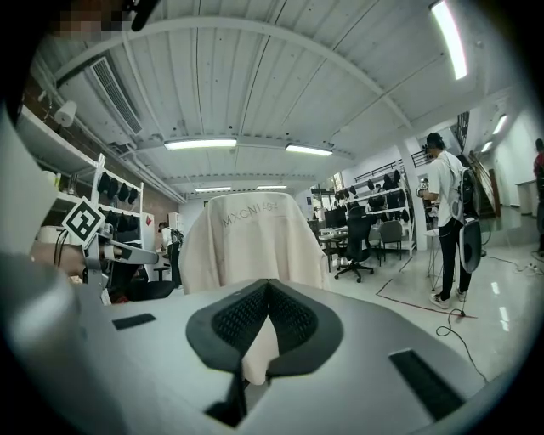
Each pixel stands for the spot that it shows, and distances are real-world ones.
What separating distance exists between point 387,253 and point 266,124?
3.857 metres

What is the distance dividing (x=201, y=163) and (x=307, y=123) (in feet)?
9.097

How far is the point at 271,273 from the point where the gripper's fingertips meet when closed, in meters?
0.238

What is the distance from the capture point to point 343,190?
11.133 ft

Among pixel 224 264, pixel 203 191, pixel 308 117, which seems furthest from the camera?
pixel 203 191

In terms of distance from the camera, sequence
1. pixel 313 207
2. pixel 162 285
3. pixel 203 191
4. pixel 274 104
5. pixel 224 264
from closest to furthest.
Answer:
pixel 224 264
pixel 162 285
pixel 274 104
pixel 203 191
pixel 313 207

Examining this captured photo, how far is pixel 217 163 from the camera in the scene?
3232 mm

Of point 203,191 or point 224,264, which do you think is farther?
point 203,191

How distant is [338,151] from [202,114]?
11.378 ft

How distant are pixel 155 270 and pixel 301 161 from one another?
4232mm

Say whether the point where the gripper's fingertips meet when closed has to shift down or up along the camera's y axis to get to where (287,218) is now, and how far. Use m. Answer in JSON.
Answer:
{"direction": "up", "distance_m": 0.044}

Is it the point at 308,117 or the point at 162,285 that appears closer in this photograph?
the point at 162,285

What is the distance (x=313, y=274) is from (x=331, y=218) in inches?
127.64

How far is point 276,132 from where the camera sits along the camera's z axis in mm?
2337

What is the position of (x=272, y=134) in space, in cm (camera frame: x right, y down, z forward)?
(2.6, -168.9, 241.1)

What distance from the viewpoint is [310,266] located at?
35.2 cm

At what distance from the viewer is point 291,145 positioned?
229.2cm

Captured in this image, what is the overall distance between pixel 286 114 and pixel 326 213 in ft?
8.474

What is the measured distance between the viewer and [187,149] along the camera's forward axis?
7.619ft

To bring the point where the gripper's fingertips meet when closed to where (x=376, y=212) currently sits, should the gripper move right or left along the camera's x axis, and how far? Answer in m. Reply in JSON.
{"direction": "right", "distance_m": 2.441}

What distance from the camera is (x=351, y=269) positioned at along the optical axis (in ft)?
6.170

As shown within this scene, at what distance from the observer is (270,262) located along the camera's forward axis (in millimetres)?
327

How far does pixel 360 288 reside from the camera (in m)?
1.448

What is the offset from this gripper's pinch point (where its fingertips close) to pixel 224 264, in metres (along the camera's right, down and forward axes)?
(-0.113, 0.074, 0.204)

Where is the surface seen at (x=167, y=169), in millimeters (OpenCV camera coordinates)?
(-2884, -1294, 2902)

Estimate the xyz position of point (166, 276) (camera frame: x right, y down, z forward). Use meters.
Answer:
(-2.408, 1.398, 2.294)

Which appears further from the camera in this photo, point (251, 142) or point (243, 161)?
point (243, 161)
